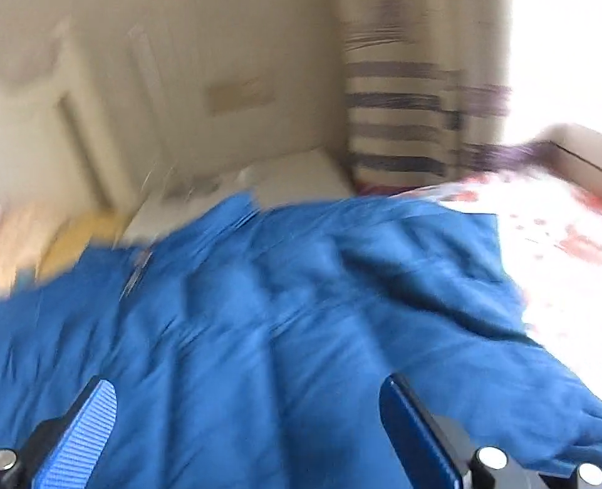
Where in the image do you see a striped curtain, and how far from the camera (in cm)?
[406, 118], 69.6 cm

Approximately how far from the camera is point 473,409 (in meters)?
0.129

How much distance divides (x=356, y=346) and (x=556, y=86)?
13.98 inches

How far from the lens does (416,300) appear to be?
0.192 m

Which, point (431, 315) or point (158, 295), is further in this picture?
point (158, 295)

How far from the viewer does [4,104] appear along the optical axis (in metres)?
0.838

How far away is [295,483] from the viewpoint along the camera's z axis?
0.403ft

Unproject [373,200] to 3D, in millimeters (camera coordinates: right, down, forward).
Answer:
(60, -36, 317)

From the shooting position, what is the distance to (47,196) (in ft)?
3.236

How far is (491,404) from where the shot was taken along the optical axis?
128 mm

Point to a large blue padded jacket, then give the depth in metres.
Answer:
(250, 344), 0.186 metres

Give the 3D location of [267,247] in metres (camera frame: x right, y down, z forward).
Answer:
(-0.023, 0.002, 0.275)

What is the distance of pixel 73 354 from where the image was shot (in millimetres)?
204

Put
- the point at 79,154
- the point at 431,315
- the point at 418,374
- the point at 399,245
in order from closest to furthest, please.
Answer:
the point at 418,374 < the point at 431,315 < the point at 399,245 < the point at 79,154

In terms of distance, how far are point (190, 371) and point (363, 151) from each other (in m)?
0.670

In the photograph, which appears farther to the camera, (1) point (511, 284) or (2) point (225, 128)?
(2) point (225, 128)

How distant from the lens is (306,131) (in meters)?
1.038

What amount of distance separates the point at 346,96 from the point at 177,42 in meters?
0.469

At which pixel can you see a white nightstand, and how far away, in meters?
(287, 175), 0.917 meters

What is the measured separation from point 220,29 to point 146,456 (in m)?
1.002
